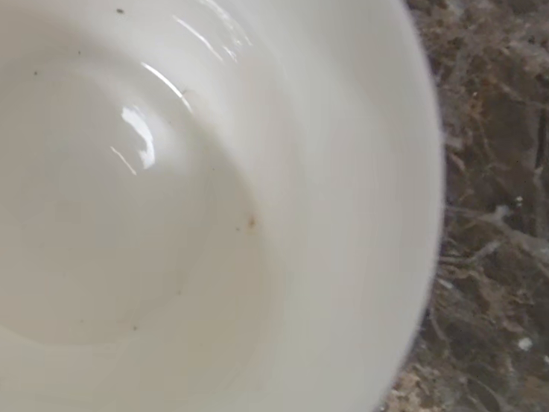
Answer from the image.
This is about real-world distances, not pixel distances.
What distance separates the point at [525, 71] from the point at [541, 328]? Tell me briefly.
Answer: Just about 0.075 m.
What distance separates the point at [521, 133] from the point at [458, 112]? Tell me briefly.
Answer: Just about 0.021 m.
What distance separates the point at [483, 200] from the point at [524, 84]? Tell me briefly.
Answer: Just about 0.035 m.
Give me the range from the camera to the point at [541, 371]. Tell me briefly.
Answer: About 0.192 m from the camera.
